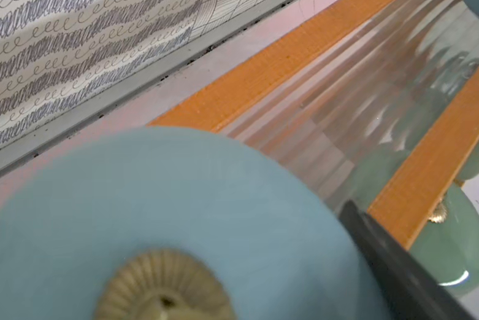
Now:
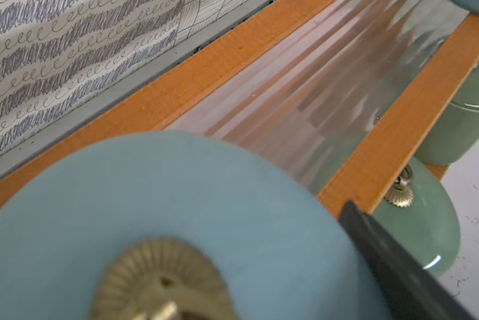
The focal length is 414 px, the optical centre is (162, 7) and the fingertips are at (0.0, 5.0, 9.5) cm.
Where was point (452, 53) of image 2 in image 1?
out of view
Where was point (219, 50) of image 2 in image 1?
[267, 58]
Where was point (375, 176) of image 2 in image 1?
[423, 194]
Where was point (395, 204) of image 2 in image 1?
[430, 219]
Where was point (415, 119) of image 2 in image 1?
[458, 139]
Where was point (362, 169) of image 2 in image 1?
[410, 186]
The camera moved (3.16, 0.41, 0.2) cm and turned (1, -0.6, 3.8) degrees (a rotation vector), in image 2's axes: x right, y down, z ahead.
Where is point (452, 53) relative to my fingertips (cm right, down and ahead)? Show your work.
In image 1: out of view, so can't triangulate
Depth: about 25.6 cm
Right of the camera: about 18.0 cm
Down from the camera: about 2.7 cm
Offset = (right, down, depth) - fingertips = (18.0, 2.7, 25.6) - (0.0, 5.0, 9.5) = (18.0, -2.3, 16.1) cm
Between the fingers? no
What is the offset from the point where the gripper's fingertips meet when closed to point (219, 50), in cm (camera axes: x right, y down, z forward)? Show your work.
In image 1: (267, 58)
Lens distortion: small
Corrected for the turn = (267, 58) rotated by (-1, 0.6, -3.8) degrees = (275, 58)
Parallax in x = 275 - 219 = 56 px
Pixels from centre = 275 - 162 = 113 px
Depth = (focal length * move right - pixels from centre * move ahead) / parallax = (414 * 3.16 - 113 * 0.2) / 56 = (1308.24 - 22.6) / 56 = 1285.64 / 56 = 23.0 cm
Right of the camera = (x - centre x) * depth / focal length = (219 - 162) * 23.0 / 414 = 3.2 cm
Down from the camera = (y - centre y) * depth / focal length = (50 - 7) * 23.0 / 414 = 2.4 cm
Offset = (right, down, depth) - fingertips = (3.2, 2.4, 23.0) - (0.0, 5.0, 9.5) = (3.2, -2.6, 13.5) cm
Between the fingers? no
